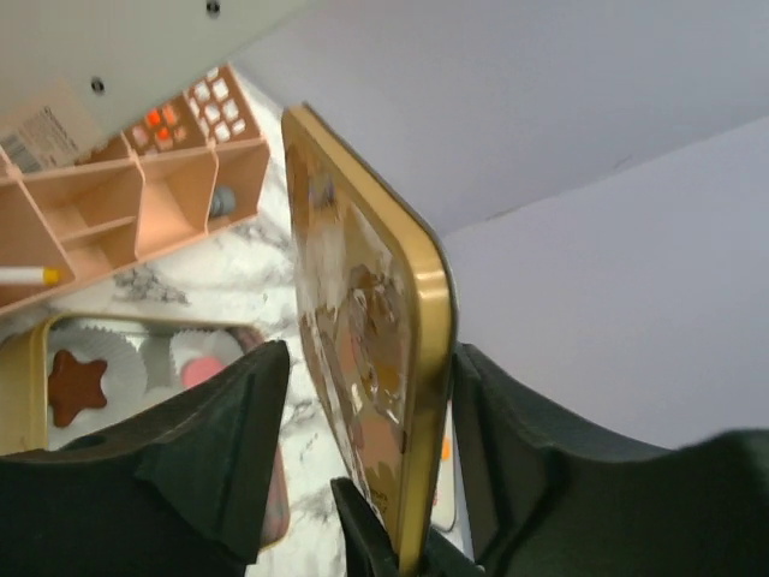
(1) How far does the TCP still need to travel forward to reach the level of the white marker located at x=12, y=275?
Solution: The white marker located at x=12, y=275: 9 centimetres.
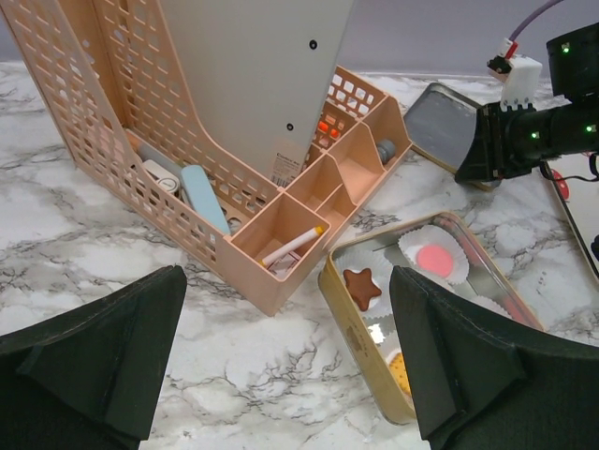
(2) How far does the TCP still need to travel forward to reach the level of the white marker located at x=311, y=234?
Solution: The white marker located at x=311, y=234: 15 centimetres.
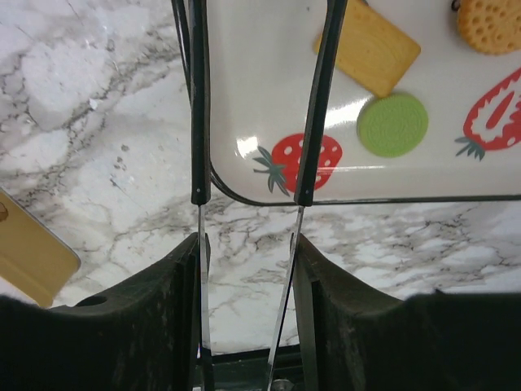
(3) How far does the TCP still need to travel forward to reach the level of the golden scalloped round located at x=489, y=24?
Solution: The golden scalloped round located at x=489, y=24: 10 centimetres.
